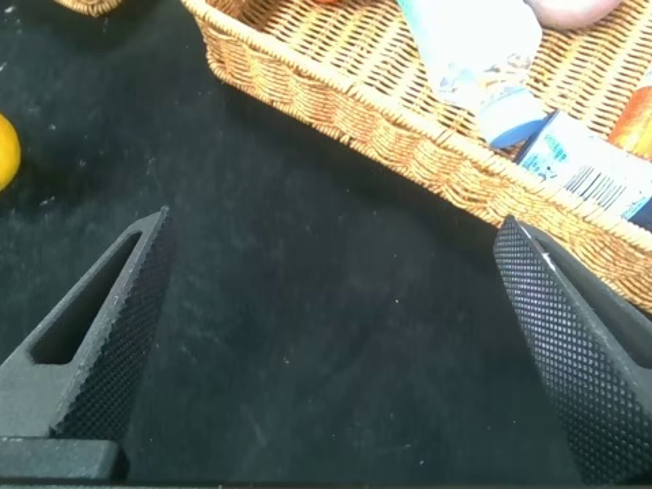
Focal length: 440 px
Query: What's the distance from my viewpoint to pixel 643,37 (cm)?
Result: It's roughly 31.1cm from the lens.
Query: How far is it from pixel 643,37 over to pixel 332,207 (cm)?
Result: That's roughly 24.2cm.
Query: Give me the depth of pixel 215,241. Measure in cm.
Result: Depth: 28.8cm.
Query: Looking from the camera, how much further away is pixel 332,207 than pixel 106,345 (cm)?
Result: Looks like 21.1cm.
